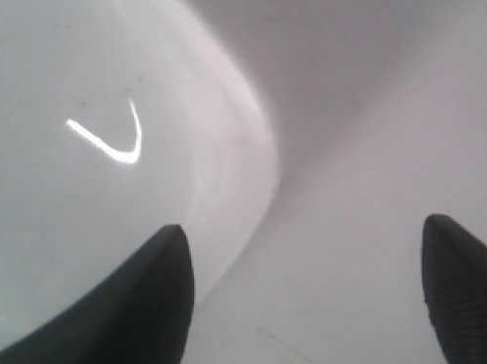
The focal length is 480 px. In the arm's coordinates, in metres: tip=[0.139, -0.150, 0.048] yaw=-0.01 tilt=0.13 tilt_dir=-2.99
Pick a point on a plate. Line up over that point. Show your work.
Plate: pixel (82, 62)
Where the gripper would land: (312, 187)
Error right in the picture ≈ -0.082 m
Error up in the picture ≈ 0.040 m
Picture right, in the arm's axes = (cos(yaw), sin(yaw)) = (cos(-0.01), sin(-0.01)) = (1.000, -0.010)
Picture up, in the arm's axes = (-sin(yaw), cos(yaw)) = (0.010, 1.000)
Move = error right * picture right + error up * picture up = -0.082 * (1.000, -0.010) + 0.040 * (0.010, 1.000) = (-0.082, 0.041) m
Target = tip + move = (0.139, -0.150) + (-0.082, 0.041) = (0.057, -0.109) m
Distance to move = sqrt((-0.082)^2 + 0.041^2) = 0.092 m
Lined up already (within 0.02 m)? 0.092 >= 0.02, so no
